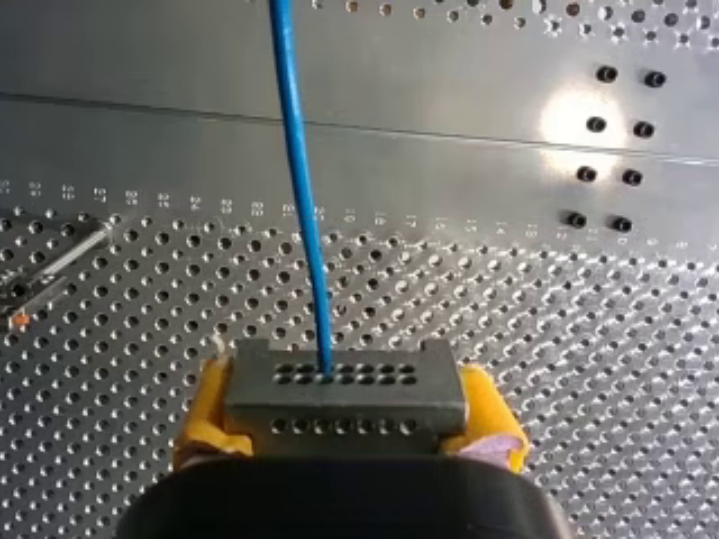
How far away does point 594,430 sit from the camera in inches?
19.42

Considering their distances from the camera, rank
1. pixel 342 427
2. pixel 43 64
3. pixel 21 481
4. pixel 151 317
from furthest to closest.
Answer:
1. pixel 21 481
2. pixel 151 317
3. pixel 43 64
4. pixel 342 427

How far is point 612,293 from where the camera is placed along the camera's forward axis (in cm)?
46.4

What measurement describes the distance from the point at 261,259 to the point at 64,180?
13.3cm

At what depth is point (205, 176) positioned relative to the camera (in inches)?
16.82

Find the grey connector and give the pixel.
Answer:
(347, 382)

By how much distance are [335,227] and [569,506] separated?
27.7 cm

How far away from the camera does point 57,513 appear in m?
0.49

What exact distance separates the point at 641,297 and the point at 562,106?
14.2 cm

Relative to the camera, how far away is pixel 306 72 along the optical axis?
1.355 feet

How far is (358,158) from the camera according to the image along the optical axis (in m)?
0.43

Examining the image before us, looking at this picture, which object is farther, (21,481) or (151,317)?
(21,481)

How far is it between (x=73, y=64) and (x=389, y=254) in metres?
0.23

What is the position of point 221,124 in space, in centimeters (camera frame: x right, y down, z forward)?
(-8.6, -9.0, 41.9)

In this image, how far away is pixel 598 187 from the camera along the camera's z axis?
44.2 centimetres

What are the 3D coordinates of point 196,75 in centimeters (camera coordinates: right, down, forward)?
(-9.9, -11.7, 41.0)

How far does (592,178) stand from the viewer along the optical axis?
0.44 m

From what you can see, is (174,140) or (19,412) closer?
(174,140)
